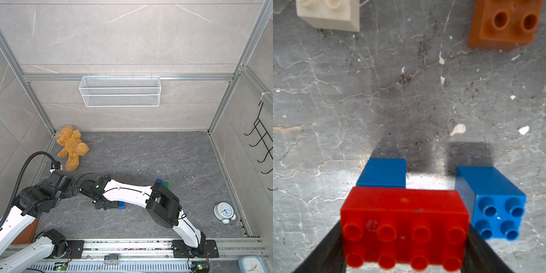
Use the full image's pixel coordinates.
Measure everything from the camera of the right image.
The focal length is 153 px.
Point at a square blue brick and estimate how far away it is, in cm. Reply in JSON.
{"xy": [498, 212], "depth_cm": 9.7}
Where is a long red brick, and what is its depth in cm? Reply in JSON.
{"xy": [405, 226], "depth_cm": 7.7}
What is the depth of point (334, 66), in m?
0.114
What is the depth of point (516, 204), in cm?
9.2
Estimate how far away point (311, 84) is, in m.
0.118
